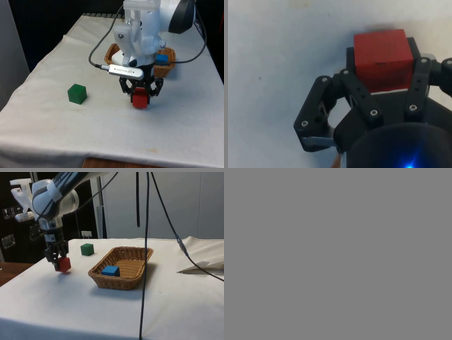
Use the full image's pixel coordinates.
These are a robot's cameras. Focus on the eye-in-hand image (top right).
the spot at x=237, y=134 range from camera = 16 inches
the spot at x=237, y=134 to the spot at x=311, y=70 straight line = 7 inches
the spot at x=331, y=7 camera distance = 10 inches
the spot at x=404, y=26 z-depth = 11 inches
viewer distance to the spot at x=311, y=70 = 12 inches
range to the spot at x=303, y=49 = 12 inches
the spot at x=335, y=109 z distance from camera = 14 inches
distance between the spot at x=335, y=109 and the spot at x=303, y=49 = 4 inches
